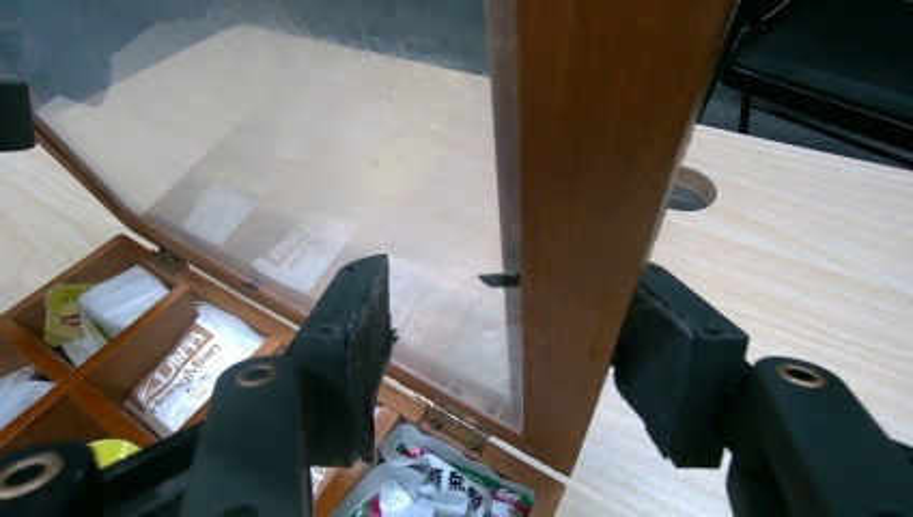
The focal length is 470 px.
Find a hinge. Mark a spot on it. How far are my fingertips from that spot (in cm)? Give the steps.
Where the fingertips would meet: pixel (492, 285), depth ≈ 11.2 cm
Hinge: pixel (442, 418), depth ≈ 17.4 cm
Ahead = object depth - fingertip depth = 17.4 - 11.2 = 6.2 cm
Right of the fingertips ≈ -1.4 cm
Down from the fingertips ≈ 5.3 cm
Total distance = √(ahead² + right² + down²) = √(6.2² + (-1.4)² + 5.3²) = 8.3 cm
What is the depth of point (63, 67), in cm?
14.8
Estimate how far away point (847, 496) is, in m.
0.046
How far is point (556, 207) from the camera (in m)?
0.060
